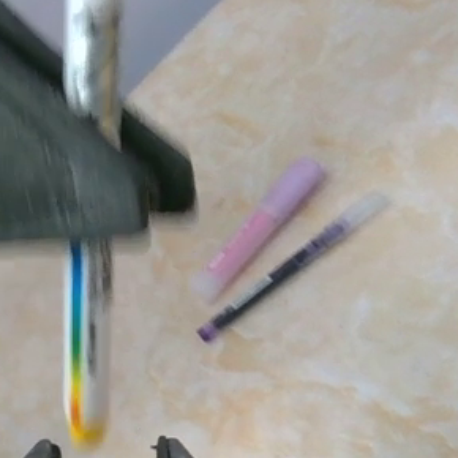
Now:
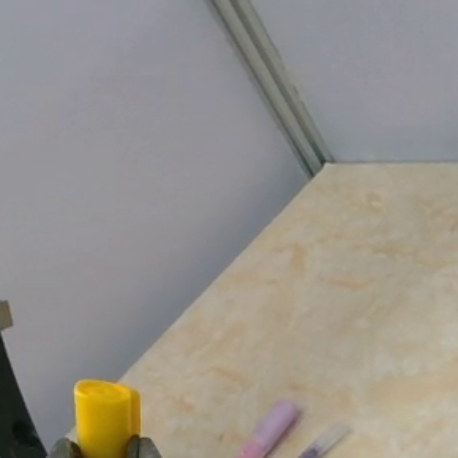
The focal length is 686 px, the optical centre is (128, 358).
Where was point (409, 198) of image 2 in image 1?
out of view
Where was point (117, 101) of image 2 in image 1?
out of view
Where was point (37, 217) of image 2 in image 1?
out of view
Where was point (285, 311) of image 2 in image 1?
[314, 39]
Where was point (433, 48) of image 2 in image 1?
out of view
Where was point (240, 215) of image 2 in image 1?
out of view
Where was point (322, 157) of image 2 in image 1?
out of view
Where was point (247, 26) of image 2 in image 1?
out of view
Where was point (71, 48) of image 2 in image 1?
out of view
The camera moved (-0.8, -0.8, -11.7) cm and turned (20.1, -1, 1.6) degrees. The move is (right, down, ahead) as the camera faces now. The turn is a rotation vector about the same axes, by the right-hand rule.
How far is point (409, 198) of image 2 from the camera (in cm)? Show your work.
Match in image 1: out of view, so can't triangulate
Estimated depth: about 71.8 cm
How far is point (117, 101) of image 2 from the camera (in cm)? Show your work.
Match in image 1: out of view, so can't triangulate
Estimated depth: about 78.7 cm
